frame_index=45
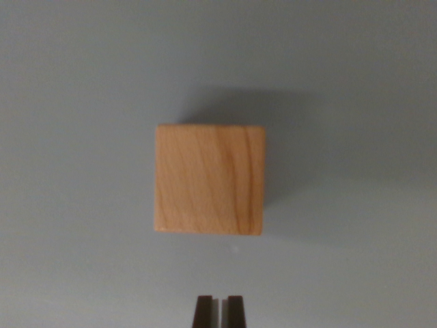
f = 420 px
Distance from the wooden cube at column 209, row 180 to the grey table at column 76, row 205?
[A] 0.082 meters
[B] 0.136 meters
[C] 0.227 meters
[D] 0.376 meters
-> A
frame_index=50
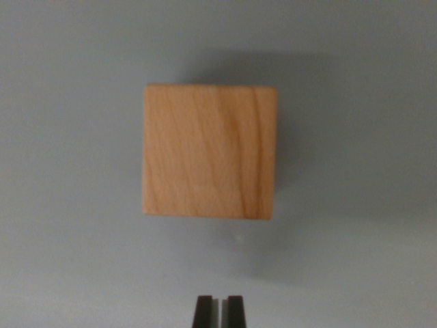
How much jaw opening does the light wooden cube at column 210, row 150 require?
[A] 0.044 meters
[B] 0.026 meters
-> A
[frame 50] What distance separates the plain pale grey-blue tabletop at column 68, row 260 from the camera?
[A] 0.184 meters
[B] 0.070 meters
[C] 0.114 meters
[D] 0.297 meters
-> A
